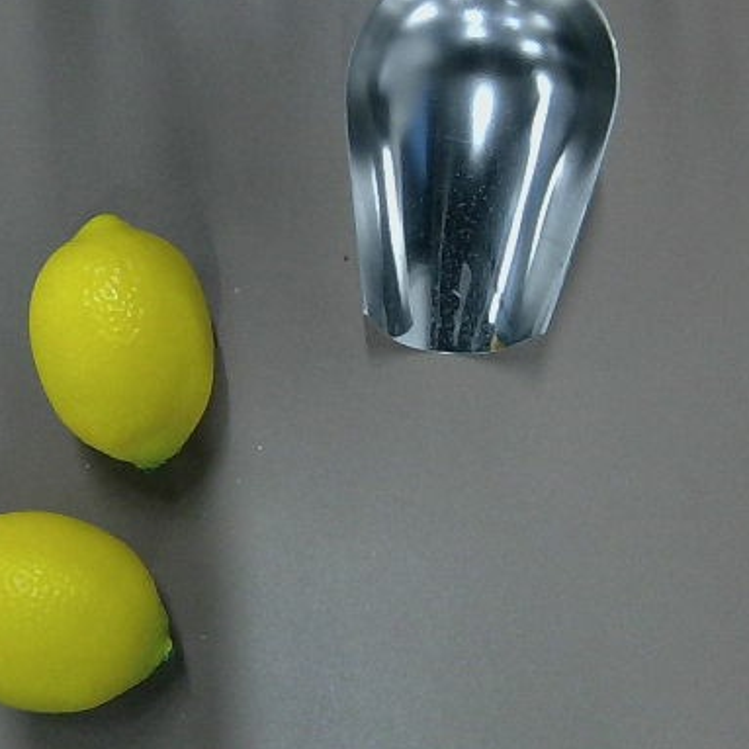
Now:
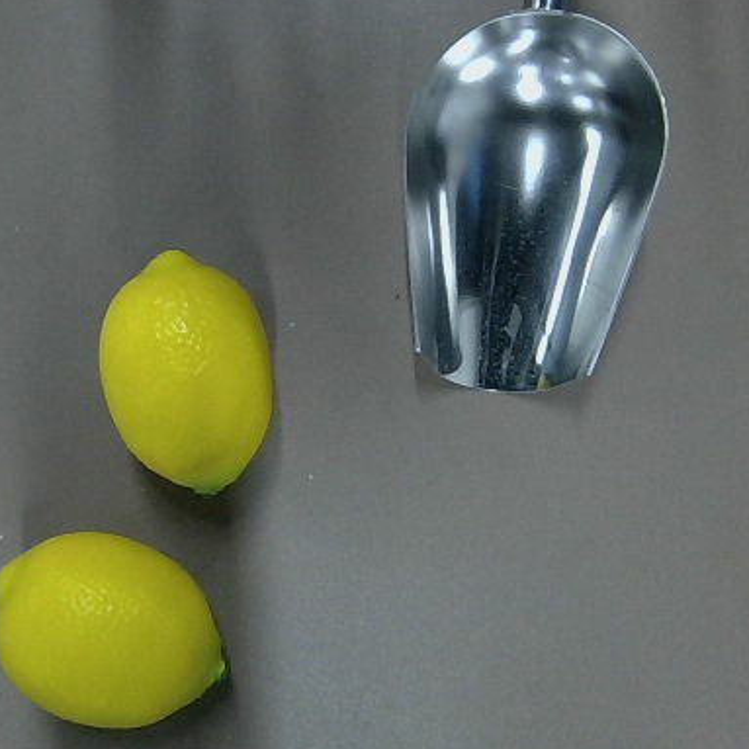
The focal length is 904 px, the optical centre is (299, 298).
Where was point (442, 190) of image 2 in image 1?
[386, 145]
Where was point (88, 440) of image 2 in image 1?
[28, 416]
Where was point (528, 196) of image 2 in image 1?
[479, 149]
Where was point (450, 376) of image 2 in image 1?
[401, 339]
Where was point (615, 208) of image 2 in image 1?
[567, 157]
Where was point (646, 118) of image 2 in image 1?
[598, 60]
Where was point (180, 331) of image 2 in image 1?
[111, 298]
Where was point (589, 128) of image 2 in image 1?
[540, 74]
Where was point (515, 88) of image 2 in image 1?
[460, 35]
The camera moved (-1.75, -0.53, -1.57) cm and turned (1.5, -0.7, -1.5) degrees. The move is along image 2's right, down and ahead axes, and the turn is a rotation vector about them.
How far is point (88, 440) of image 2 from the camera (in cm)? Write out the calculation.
In image 1: (28, 416)
Lens distortion: small
With the camera's turn undone = (28, 416) rotated by (-1.5, 0.7, 1.5) degrees = (36, 433)
Parallax in x = 36 - 88 = -52 px
Pixels from centre = 36 - 299 = -263 px
Depth = (focal length * move right - pixels from centre * move ahead) / parallax = (904 * (-1.75) - (-263) * (-1.57)) / (-52) = (-1582 - 412.91) / (-52) = -1994.91 / (-52) = 38.4 cm
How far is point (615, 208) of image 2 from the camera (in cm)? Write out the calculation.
In image 1: (567, 157)
Lens distortion: small
With the camera's turn undone = (567, 157) rotated by (-1.5, 0.7, 1.5) degrees = (581, 188)
Parallax in x = 581 - 615 = -34 px
Pixels from centre = 581 - 299 = 282 px
Depth = (focal length * move right - pixels from centre * move ahead) / parallax = (904 * (-1.75) - 282 * (-1.57)) / (-34) = (-1582 - (-442.74)) / (-34) = -1139.26 / (-34) = 33.5 cm
